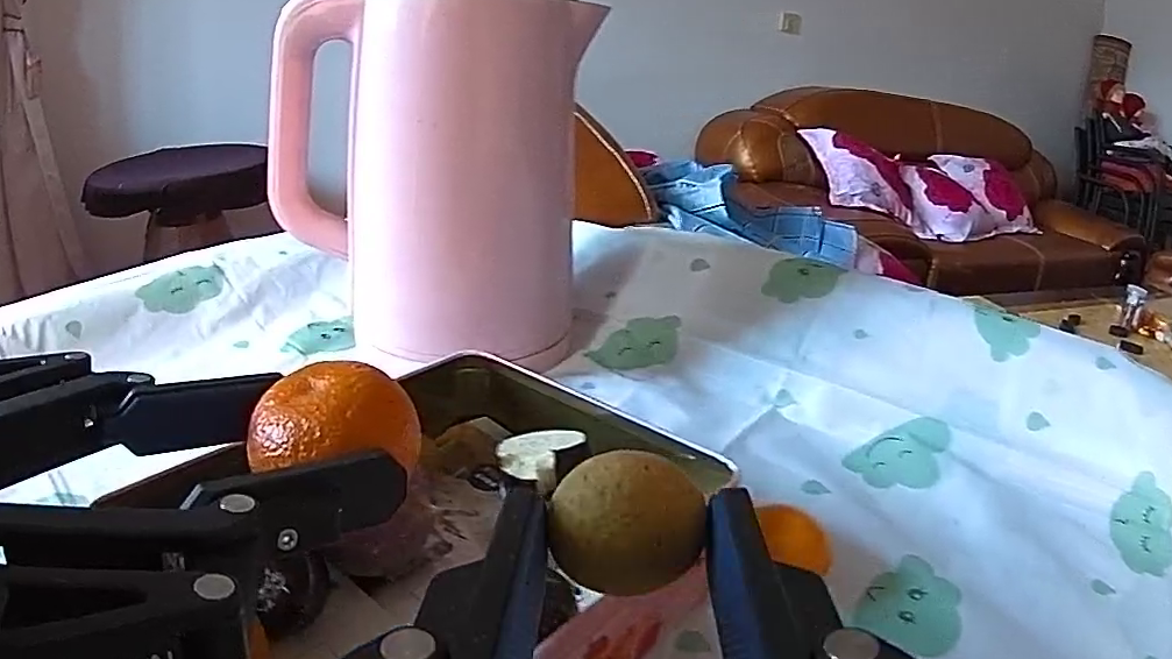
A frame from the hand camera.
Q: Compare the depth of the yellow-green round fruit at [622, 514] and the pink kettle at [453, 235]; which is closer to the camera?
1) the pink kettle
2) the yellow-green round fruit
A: 2
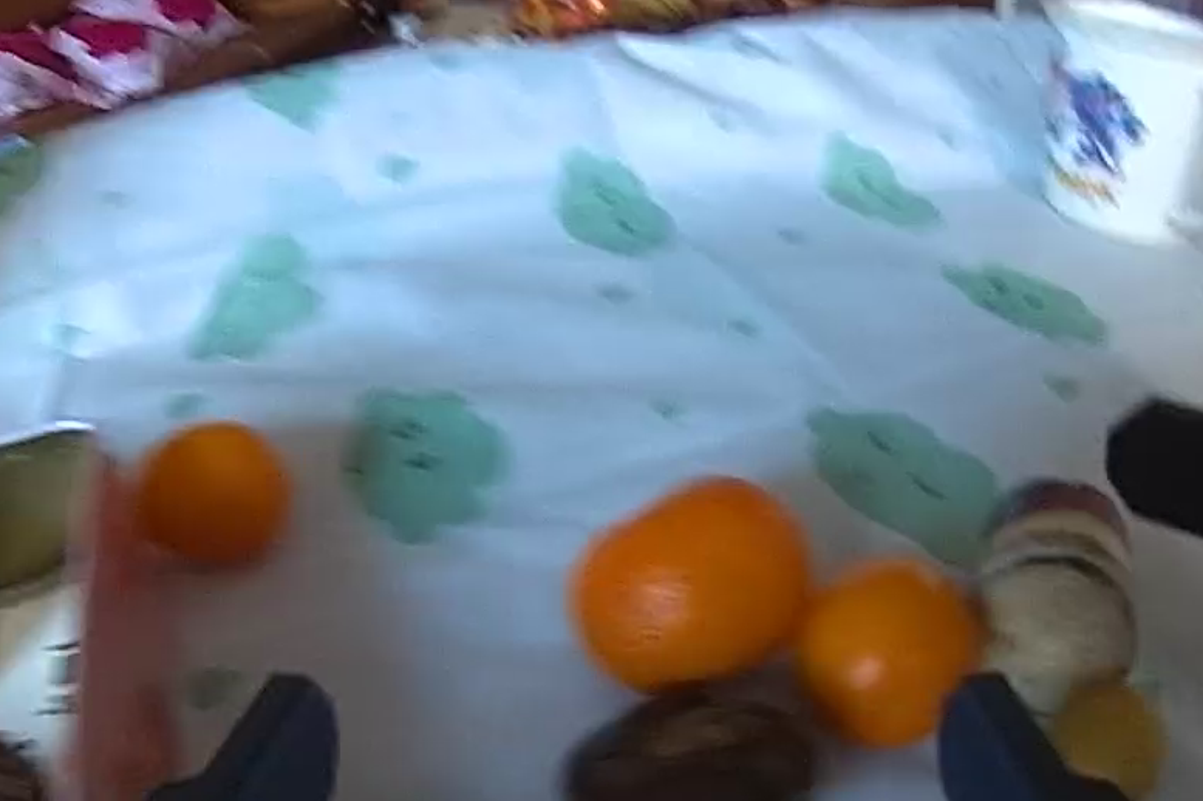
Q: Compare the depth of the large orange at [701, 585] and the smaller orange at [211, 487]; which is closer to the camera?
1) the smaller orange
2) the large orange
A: 2
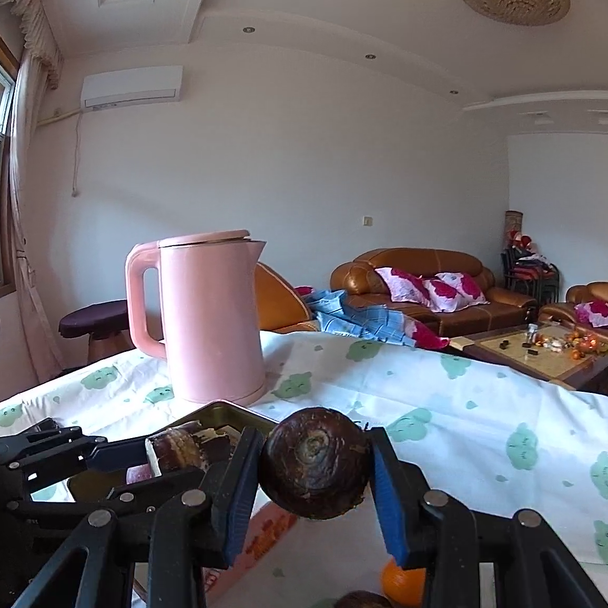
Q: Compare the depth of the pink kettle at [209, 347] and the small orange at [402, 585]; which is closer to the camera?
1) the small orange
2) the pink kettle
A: 1
